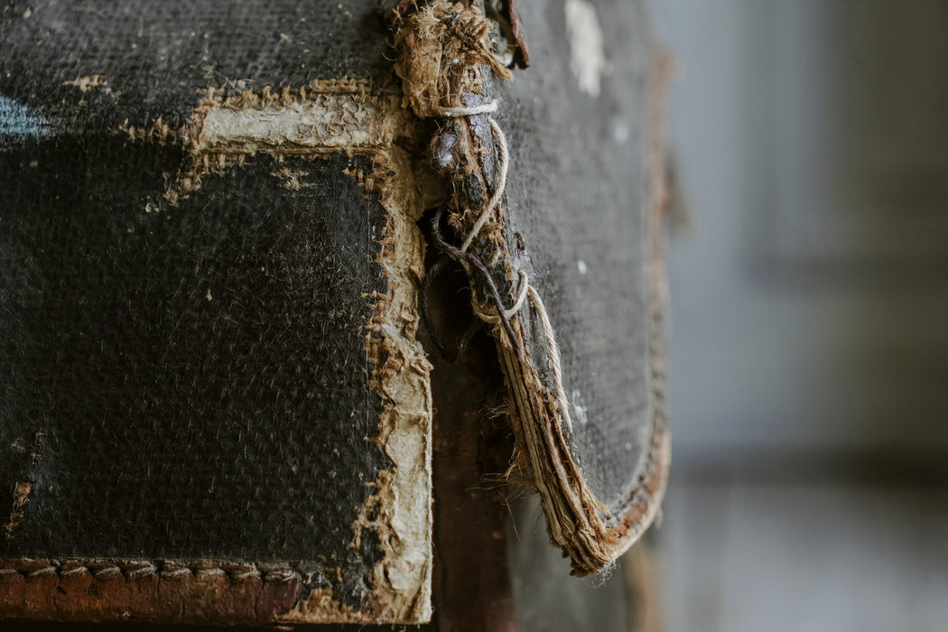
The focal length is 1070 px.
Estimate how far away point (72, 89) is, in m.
0.18
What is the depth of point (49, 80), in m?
0.18
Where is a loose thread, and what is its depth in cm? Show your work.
Pixel: (491, 285)
Opposite edges: (457, 109), (571, 430)
Span in pixels = √((571 - 457)² + (430 - 109)²) = 341 px
Actual span ≈ 5.5 cm
Depth = focal length × actual span / span in pixels = 1070 × 5.5 / 341 = 17.3 cm
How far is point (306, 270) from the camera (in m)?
0.17
